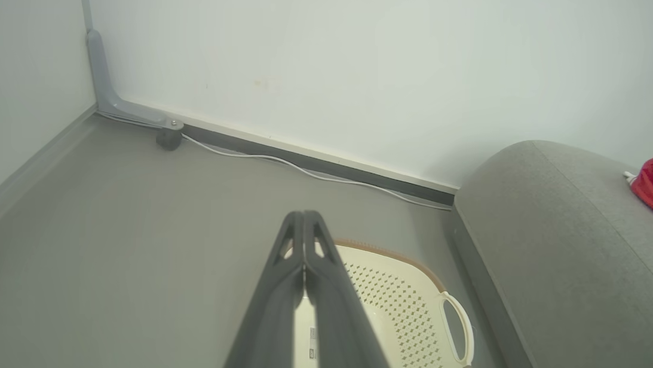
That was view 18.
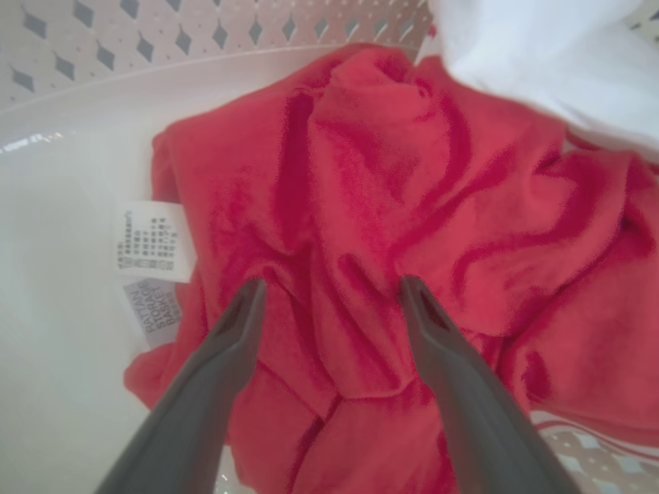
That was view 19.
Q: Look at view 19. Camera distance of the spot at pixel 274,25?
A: The spot at pixel 274,25 sits 143mm from the camera.
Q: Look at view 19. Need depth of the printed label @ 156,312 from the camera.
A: The depth of the printed label @ 156,312 is 147mm.
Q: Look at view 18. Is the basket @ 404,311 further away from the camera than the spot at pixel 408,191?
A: No
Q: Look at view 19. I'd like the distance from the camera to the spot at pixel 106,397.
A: The camera is separated from the spot at pixel 106,397 by 143mm.
